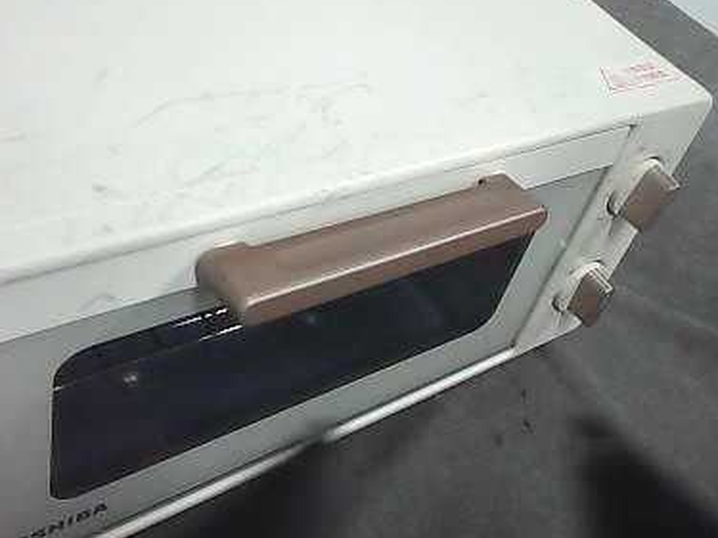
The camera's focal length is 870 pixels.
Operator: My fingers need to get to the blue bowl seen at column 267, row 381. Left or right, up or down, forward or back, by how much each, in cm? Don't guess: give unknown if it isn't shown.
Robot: unknown
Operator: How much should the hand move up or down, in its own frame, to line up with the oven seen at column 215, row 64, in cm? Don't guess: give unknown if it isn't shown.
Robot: 1.8 cm up
